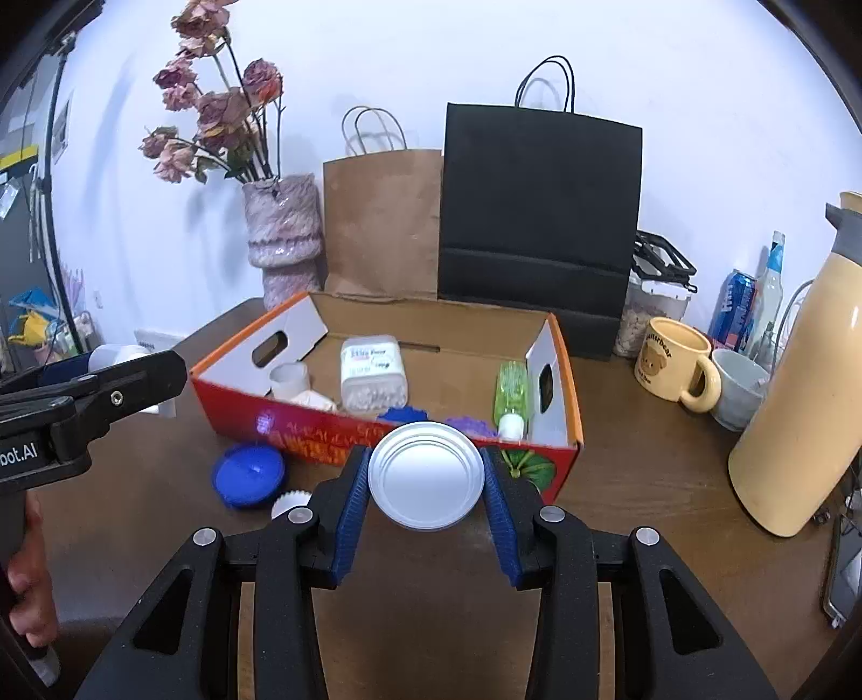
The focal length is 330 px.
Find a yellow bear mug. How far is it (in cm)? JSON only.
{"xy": [672, 363], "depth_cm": 31.1}
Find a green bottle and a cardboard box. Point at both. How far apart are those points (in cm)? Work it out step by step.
Green bottle: pixel (513, 385), depth: about 30.7 cm
Cardboard box: pixel (456, 346), depth: about 41.7 cm
Gap across the image: about 6.1 cm
Depth gap = 41.7 - 30.7 = 11.0 cm
Distance = sqrt(gap across the image^2 + depth gap^2) = sqrt(6.1^2 + 11.0^2) = 12.6 cm
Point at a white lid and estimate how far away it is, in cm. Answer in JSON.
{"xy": [426, 470], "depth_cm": 10.9}
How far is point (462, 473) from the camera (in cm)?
10.7
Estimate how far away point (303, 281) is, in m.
0.514
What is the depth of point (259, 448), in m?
0.252
